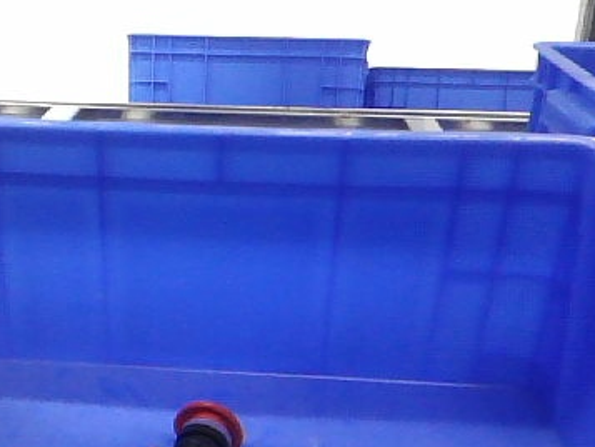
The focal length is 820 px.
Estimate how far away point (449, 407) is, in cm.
50.0
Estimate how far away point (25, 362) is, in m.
0.539
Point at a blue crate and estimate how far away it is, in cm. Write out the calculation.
Pixel: (240, 70)
Edge pixels: (130, 68), (365, 73)
Size in pixels = √((365 - 130)² + (73 - 68)²) = 235 px
Actual size ≈ 42.1 cm
Depth = focal length · actual size / size in pixels = 820 · 42.1 / 235 = 146.9 cm
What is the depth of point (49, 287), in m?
0.514
